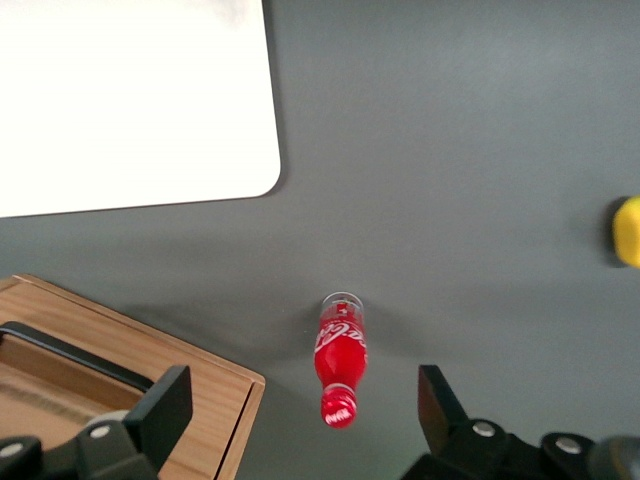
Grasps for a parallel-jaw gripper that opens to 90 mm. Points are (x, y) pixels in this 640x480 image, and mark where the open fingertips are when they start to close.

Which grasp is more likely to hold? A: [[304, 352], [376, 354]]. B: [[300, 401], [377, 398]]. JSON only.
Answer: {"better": "B", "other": "misses"}

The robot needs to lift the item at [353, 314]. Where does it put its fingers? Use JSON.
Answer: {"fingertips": [[303, 383], [373, 387]]}

